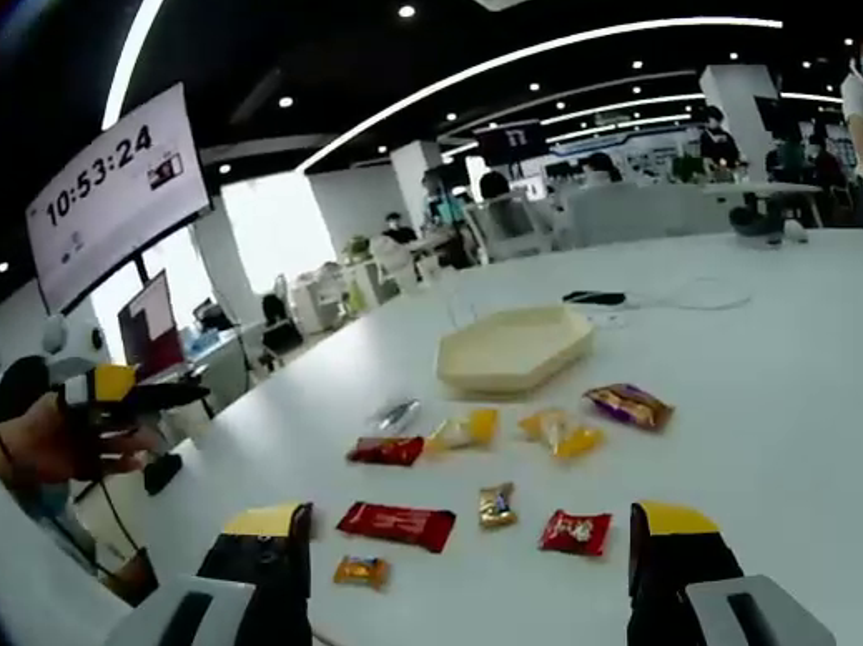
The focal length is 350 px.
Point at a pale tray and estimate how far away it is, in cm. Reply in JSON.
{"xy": [506, 354], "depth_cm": 47.9}
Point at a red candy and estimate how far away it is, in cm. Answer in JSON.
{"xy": [373, 450], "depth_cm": 33.9}
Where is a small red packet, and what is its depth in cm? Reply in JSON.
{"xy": [421, 528], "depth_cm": 22.6}
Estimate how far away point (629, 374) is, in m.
0.350
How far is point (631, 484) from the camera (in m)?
0.221
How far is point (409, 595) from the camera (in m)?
0.185
